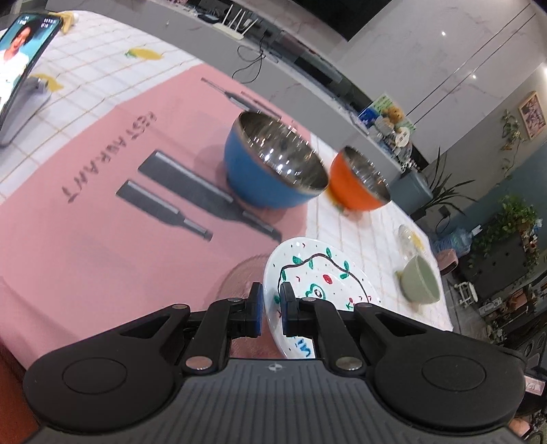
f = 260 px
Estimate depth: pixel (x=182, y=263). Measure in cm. About 20 centimeters.
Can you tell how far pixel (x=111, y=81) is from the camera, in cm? Depth: 26 centimeters.
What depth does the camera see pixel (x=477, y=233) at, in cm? Looks like 204 centimeters.
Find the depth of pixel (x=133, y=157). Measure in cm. 23 centimeters.
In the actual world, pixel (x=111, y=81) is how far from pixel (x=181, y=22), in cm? About 129 centimeters, straight-line.
